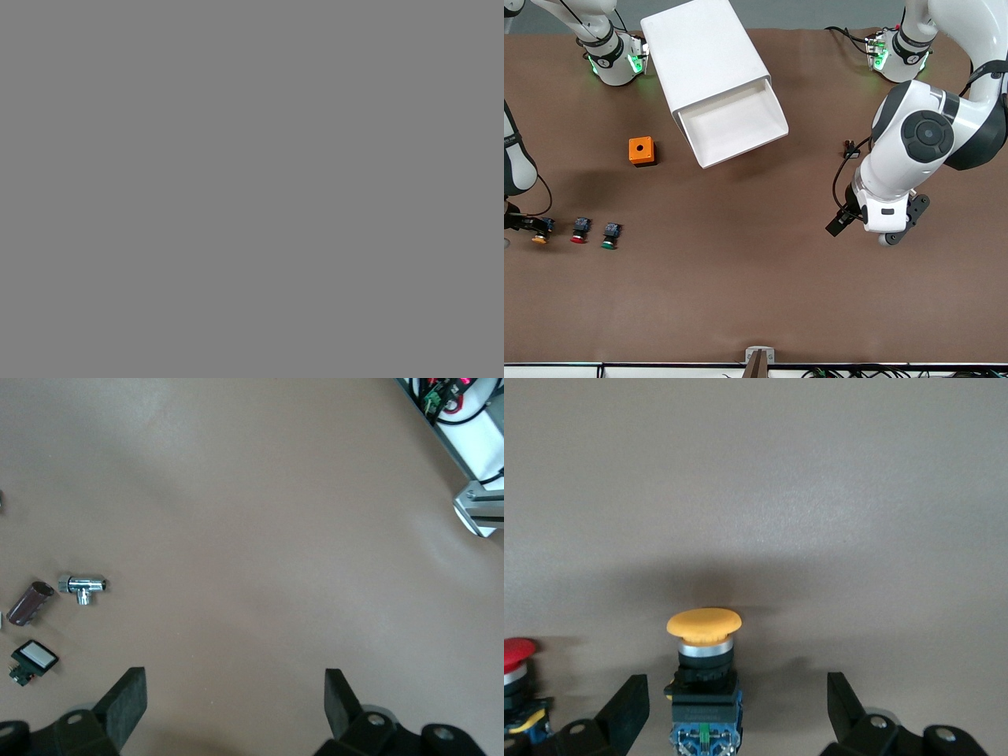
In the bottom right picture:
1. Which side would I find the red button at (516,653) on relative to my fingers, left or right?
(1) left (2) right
(1) left
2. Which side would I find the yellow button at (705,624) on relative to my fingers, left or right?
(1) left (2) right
(1) left
